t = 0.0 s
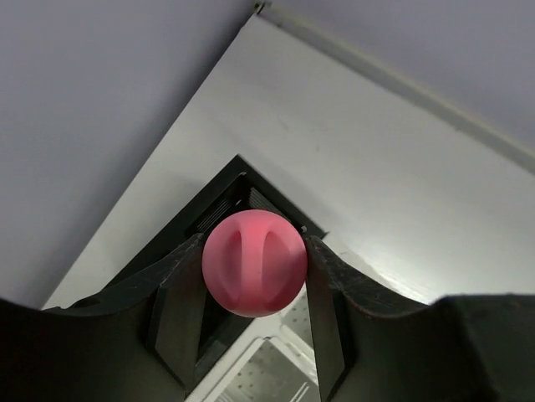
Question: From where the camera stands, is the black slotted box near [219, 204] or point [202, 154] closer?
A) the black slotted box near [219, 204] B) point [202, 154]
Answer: A

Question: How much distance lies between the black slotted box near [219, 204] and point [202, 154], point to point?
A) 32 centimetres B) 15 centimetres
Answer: B

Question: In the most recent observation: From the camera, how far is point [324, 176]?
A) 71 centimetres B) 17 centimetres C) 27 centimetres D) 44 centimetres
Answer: D

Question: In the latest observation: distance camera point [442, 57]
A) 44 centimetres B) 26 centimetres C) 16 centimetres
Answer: A

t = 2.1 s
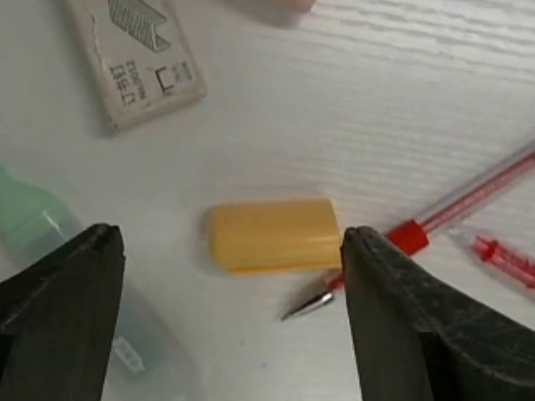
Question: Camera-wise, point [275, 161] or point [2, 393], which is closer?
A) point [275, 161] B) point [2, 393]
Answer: B

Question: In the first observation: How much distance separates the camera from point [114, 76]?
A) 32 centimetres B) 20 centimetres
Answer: A

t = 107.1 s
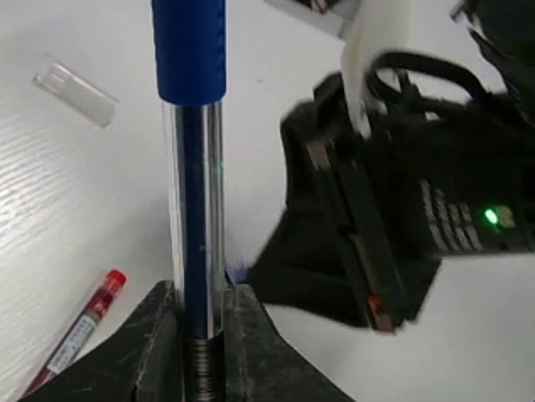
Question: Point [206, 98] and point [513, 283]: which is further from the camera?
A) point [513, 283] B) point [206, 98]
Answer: A

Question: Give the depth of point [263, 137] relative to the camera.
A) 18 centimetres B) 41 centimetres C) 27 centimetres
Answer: B

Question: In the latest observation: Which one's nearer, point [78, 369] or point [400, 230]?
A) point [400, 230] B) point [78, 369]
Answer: B

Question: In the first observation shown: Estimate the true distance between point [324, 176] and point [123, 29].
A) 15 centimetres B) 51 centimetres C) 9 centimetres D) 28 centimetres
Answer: D

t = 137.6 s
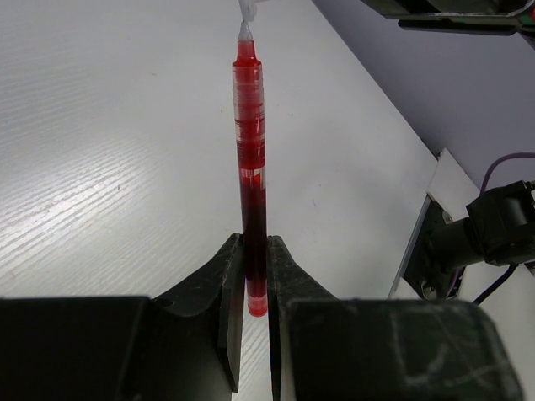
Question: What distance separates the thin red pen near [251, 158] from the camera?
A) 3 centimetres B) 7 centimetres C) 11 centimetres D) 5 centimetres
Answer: C

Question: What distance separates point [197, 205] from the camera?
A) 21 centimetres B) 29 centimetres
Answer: B

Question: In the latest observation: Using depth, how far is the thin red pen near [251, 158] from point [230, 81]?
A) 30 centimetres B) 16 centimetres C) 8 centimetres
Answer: A

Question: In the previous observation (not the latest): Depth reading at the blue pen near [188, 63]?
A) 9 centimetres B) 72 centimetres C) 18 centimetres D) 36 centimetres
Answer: A

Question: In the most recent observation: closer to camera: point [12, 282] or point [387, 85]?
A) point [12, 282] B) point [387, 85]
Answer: A

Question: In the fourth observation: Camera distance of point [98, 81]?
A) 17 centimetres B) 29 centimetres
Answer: B

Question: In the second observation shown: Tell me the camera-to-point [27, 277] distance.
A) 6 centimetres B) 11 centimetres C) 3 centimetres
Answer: B

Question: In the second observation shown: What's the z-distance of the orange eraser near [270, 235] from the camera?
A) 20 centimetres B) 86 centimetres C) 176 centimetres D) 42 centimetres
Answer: A

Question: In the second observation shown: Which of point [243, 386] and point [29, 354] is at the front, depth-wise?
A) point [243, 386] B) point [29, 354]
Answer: B

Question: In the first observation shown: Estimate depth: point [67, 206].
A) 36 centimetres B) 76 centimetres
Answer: A

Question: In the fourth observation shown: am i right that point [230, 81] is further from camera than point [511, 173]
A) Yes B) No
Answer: B

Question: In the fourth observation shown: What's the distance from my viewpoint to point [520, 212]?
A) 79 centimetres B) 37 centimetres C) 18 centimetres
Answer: B

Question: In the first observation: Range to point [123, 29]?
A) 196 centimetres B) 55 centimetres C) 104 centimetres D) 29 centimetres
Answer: D

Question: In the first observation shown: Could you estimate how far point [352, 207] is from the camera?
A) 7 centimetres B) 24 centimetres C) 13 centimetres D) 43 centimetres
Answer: D

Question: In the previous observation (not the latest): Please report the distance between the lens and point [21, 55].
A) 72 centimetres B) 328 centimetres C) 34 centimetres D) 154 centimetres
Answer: C

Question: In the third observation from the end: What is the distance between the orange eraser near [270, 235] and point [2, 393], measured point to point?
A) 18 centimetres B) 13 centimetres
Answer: B

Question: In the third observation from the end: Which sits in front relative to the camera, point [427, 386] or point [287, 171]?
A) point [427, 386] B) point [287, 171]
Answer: A

